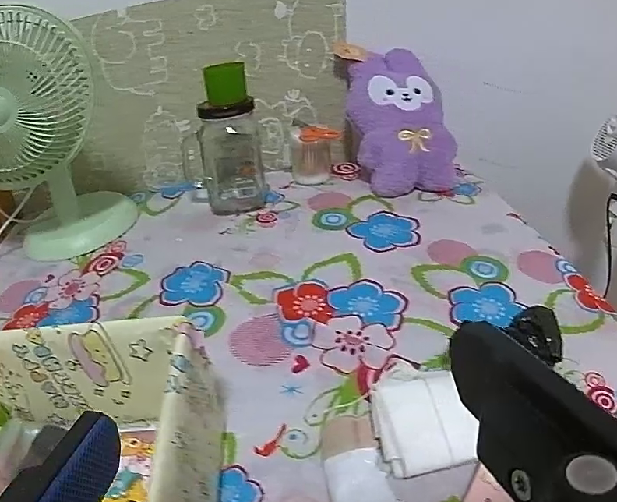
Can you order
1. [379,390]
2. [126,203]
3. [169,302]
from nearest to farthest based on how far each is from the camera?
[379,390], [169,302], [126,203]

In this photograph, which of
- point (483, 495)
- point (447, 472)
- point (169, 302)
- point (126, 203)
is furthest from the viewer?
point (126, 203)

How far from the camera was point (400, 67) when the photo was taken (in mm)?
644

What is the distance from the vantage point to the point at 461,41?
678 mm

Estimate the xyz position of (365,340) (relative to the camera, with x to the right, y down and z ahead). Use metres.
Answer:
(0.047, 0.072, 0.384)

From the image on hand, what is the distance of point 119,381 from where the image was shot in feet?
0.91

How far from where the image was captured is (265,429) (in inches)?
12.34

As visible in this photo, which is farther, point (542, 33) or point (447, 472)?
point (542, 33)

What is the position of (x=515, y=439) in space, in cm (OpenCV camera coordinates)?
(3.1, 2.8, 6.3)

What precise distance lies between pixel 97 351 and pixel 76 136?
313 millimetres

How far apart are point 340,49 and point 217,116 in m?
0.23

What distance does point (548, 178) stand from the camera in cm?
82.0

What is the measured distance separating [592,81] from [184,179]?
29.17 inches

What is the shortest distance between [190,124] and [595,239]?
841 millimetres

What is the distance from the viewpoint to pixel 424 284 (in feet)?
1.46

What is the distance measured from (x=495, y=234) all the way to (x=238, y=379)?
0.34 metres

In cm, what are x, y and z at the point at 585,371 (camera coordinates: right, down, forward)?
(21.9, 9.3, 32.6)

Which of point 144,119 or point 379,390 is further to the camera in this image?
point 144,119

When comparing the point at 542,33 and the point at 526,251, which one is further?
the point at 542,33

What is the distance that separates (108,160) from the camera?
69.0cm

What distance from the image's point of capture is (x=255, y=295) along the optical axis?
0.45m

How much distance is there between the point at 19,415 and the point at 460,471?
0.31 meters

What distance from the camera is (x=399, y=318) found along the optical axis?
0.41m
